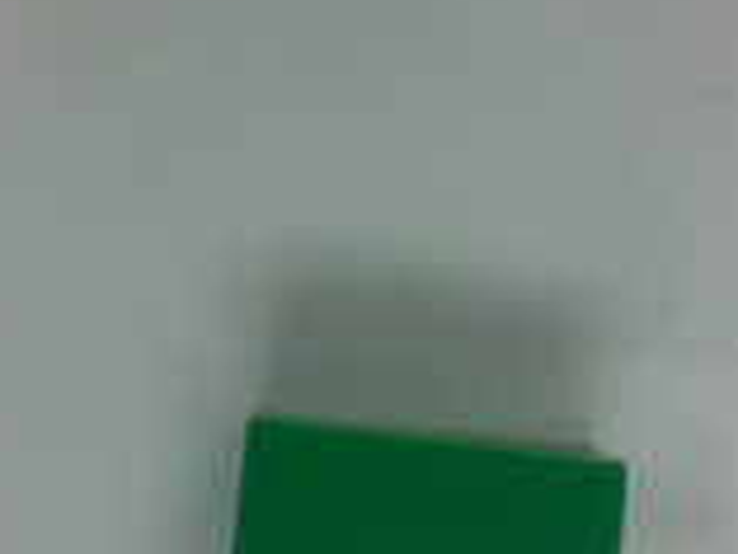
Prompt: dist the point at (688, 274) to the point at (157, 223) in inches?
Response: roughly 3.6 inches

Prompt: Check whether the distance from the camera to the point at (716, 265) exceeds 20 inches.
Response: no

Prompt: How far away from the viewer does the point at (82, 330) sit in inches?
Response: roughly 9.7 inches

Prompt: Along the viewing direction, how far away is the point at (589, 44) in inches?
Response: roughly 9.9 inches

Prompt: Guess how far the point at (209, 237) is from the lens. (in inches)
Response: roughly 9.8 inches

Prompt: From this vantage point, how far off is the point at (561, 354) in inches?
Response: roughly 9.8 inches

Prompt: the depth at the point at (157, 223) in inches?
Response: roughly 9.8 inches

